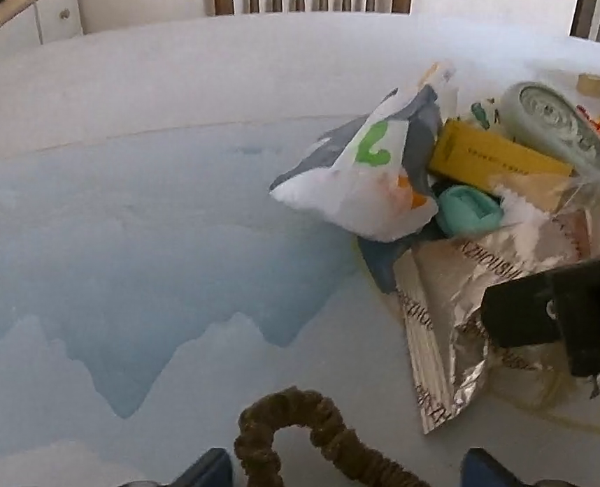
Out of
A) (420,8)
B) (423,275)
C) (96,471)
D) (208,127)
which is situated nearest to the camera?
(96,471)

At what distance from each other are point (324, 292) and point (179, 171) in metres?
0.138

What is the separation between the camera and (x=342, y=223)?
0.731 feet

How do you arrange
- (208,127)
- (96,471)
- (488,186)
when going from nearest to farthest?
(96,471), (488,186), (208,127)

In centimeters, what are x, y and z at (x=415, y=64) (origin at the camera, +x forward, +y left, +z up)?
(46.8, -10.3, 17.2)

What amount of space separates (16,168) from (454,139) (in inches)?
11.68

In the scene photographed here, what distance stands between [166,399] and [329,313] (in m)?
0.079

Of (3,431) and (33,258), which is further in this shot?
(33,258)

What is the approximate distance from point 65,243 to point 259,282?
0.383ft

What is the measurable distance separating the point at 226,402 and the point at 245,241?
9.6 centimetres

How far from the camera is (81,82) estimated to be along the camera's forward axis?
46.0cm

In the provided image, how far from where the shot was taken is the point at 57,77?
48.1cm

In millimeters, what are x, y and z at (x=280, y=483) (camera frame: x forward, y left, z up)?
(152, 7, -74)

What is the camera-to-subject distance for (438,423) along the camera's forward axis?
17.9cm

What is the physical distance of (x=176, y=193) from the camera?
0.302 metres

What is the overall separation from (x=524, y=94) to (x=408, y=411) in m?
0.204

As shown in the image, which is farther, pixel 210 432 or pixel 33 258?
pixel 33 258

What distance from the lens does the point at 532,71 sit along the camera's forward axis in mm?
483

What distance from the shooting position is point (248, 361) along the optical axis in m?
0.208

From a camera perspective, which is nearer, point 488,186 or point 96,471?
point 96,471

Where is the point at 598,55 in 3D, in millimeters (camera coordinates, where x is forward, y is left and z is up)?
(562, -366, 257)

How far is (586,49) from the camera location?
570 millimetres

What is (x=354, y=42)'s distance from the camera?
1.670 ft
